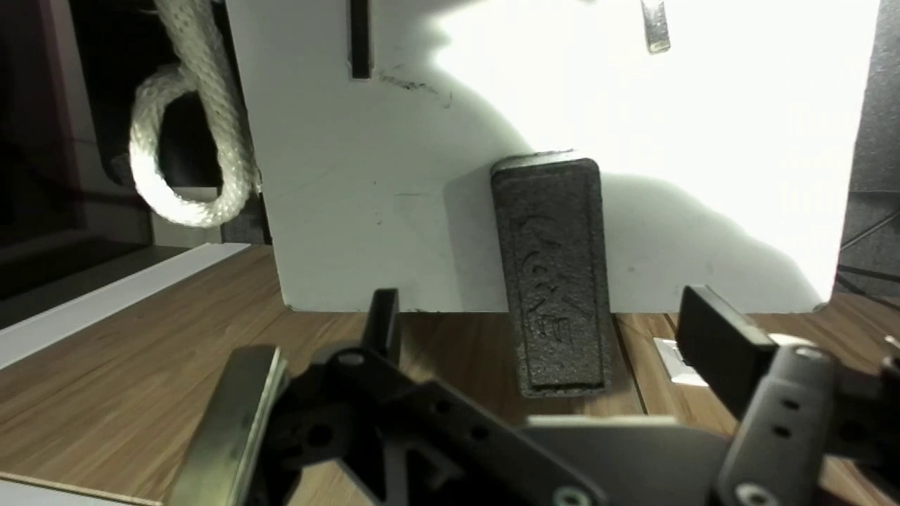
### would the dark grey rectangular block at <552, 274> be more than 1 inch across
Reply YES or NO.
YES

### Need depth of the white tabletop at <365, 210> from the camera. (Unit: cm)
29.1 centimeters

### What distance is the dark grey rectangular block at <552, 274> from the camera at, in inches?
10.0 inches

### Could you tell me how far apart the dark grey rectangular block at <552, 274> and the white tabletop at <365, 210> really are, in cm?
11.0 centimeters

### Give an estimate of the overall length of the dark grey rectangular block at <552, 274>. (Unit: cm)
12.9 centimeters

